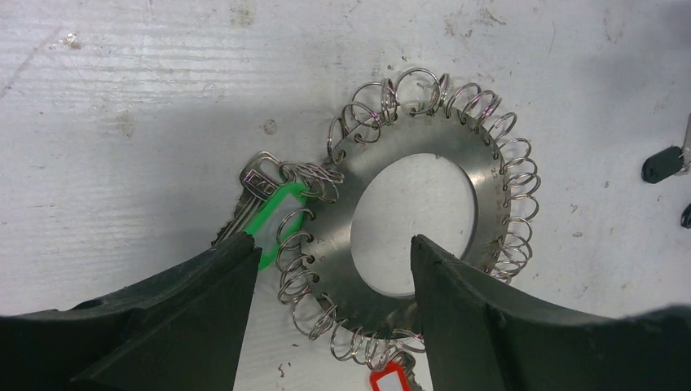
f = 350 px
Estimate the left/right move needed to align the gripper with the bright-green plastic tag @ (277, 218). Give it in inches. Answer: 1.1 in to the left.
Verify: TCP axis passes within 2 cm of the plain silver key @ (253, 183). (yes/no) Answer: No.
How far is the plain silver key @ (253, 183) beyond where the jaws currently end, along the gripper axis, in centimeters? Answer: 2.7 cm.
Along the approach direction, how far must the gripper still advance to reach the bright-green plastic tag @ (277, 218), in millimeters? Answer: 19 mm.
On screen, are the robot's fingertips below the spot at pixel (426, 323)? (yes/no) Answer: No.
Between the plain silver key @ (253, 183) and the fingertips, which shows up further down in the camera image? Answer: The fingertips.
